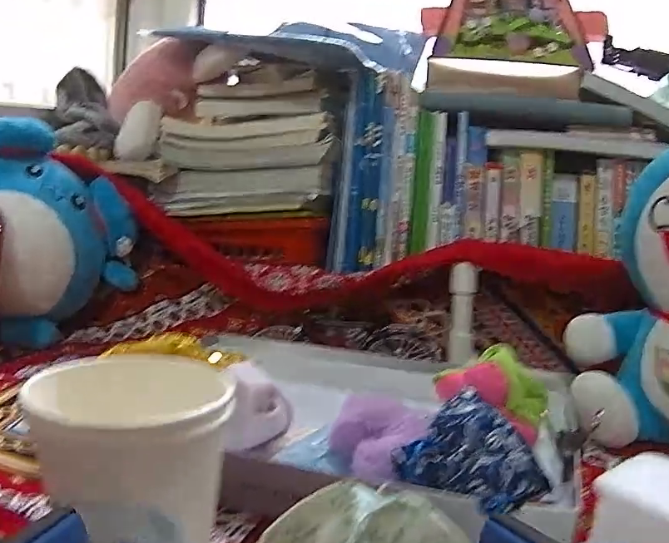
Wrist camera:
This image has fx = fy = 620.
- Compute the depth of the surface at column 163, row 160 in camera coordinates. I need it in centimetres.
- Around 66.3 cm.
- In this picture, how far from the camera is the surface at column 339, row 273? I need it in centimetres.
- That's 60.6 cm.
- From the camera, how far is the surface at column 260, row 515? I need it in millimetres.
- Approximately 295 mm.
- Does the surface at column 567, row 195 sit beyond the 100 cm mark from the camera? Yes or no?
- No
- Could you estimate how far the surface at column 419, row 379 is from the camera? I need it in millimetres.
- Around 490 mm.
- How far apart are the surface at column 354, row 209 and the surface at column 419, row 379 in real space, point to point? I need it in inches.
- Approximately 8.3 in.
